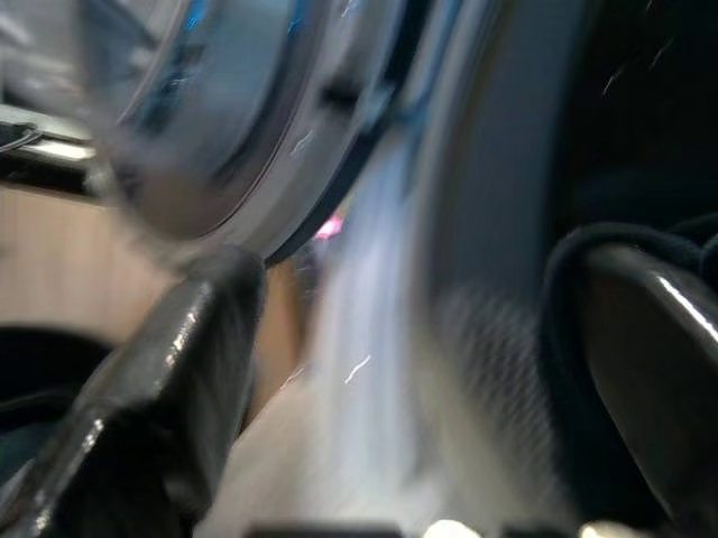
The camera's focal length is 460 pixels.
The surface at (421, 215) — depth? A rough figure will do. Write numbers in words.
twenty-two centimetres

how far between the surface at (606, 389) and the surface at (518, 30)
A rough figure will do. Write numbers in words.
nineteen centimetres

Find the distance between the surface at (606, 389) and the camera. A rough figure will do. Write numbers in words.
eight centimetres

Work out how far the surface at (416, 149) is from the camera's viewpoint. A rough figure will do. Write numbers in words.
twenty-three centimetres

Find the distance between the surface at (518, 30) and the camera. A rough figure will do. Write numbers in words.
twenty-two centimetres

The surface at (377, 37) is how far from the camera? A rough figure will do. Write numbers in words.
twenty-two centimetres

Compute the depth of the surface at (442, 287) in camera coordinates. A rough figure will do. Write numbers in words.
twenty-two centimetres

